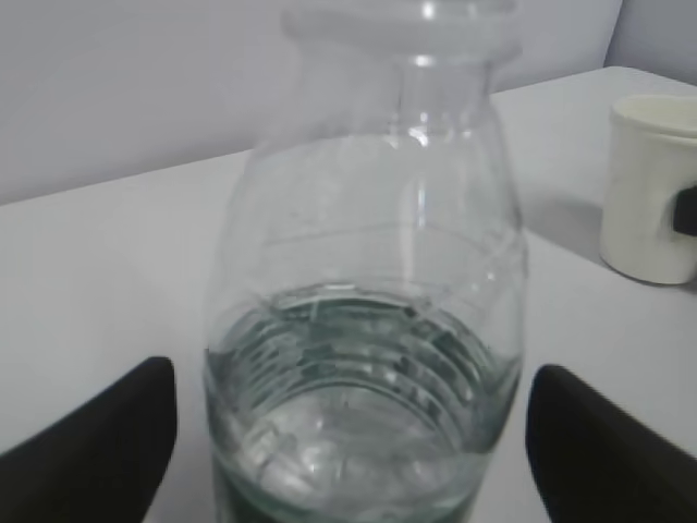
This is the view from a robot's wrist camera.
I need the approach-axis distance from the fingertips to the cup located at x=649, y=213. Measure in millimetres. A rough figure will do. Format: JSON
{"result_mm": 158}
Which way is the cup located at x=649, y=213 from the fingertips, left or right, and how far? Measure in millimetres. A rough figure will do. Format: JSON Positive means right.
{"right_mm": 147}
